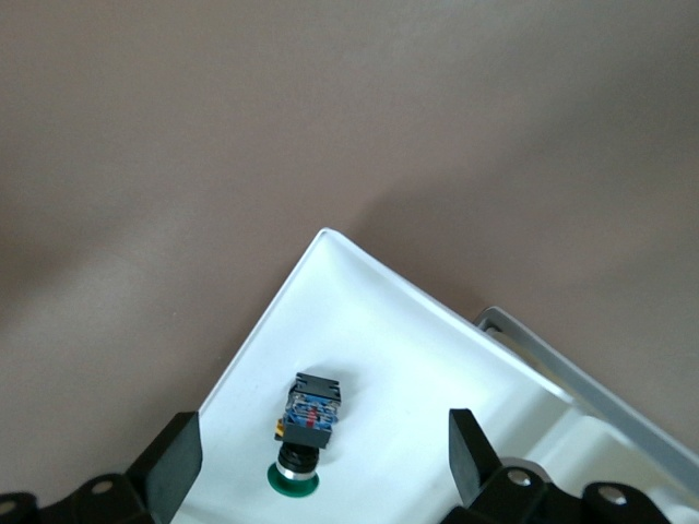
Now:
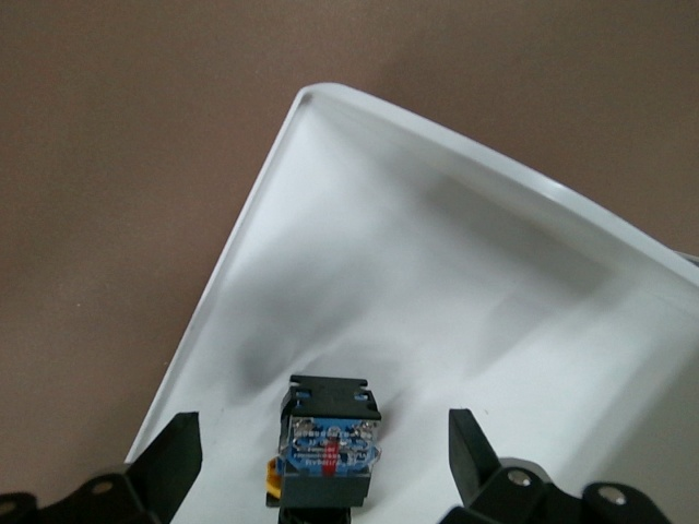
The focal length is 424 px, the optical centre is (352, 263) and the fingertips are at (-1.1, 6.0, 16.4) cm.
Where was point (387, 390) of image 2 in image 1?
[349, 387]
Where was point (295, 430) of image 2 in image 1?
[295, 399]
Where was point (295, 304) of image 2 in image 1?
[305, 338]
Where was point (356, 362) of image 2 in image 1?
[335, 371]
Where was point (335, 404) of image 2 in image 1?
[319, 390]
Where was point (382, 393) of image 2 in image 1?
[346, 389]
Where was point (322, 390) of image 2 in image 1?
[313, 382]
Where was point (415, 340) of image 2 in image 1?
[369, 361]
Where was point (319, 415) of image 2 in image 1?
[308, 393]
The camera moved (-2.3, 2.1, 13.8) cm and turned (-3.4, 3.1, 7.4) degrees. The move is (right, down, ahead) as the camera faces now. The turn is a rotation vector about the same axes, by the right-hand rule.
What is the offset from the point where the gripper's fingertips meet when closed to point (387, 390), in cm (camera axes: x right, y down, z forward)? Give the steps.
In image 1: (349, 387)
Lens distortion: small
With the camera's turn undone = (349, 387) rotated by (3.4, -3.1, -7.4) degrees = (340, 361)
Shift in x = 340 − 387 = -47 px
Pixels from centre = 340 − 352 = -12 px
Depth = (focal length × move right − pixels from centre × move ahead) ÷ shift = (424 × (-2.3) − (-12) × 13.8) ÷ (-47) = (-975.2 − (-165.6)) ÷ (-47) = -809.6 ÷ (-47) = 17.2 cm
Right of the camera = (x − centre x) × depth ÷ focal length = (387 − 352) × 17.2 ÷ 424 = 1.4 cm
Down from the camera = (y − centre y) × depth ÷ focal length = (390 − 263) × 17.2 ÷ 424 = 5.2 cm
Offset = (right, down, depth) − fingertips = (1.4, 5.2, 17.2) − (-1.1, 6.0, 16.4) = (2.5, -0.8, 0.8) cm
Would the fingertips close on that exact spot? maybe
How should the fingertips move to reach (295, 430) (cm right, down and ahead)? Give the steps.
In image 1: (295, 399)
Lens distortion: small
With the camera's turn undone = (295, 399) rotated by (3.4, -3.1, -7.4) degrees = (289, 380)
Shift in y = 380 − 430 = -50 px
Pixels from centre = 380 − 263 = 117 px
Depth = (focal length × move down − pixels from centre × move ahead) ÷ shift = (424 × 2.1 − 117 × 13.8) ÷ (-50) = (890.4 − 1614.6) ÷ (-50) = -724.2 ÷ (-50) = 14.5 cm
Right of the camera = (x − centre x) × depth ÷ focal length = (295 − 352) × 14.5 ÷ 424 = -1.9 cm
Down from the camera = (y − centre y) × depth ÷ focal length = (430 − 263) × 14.5 ÷ 424 = 5.7 cm
Offset = (right, down, depth) − fingertips = (-1.9, 5.7, 14.5) − (-1.1, 6.0, 16.4) = (-0.8, -0.3, -1.9) cm
Would the fingertips close on that exact spot? yes
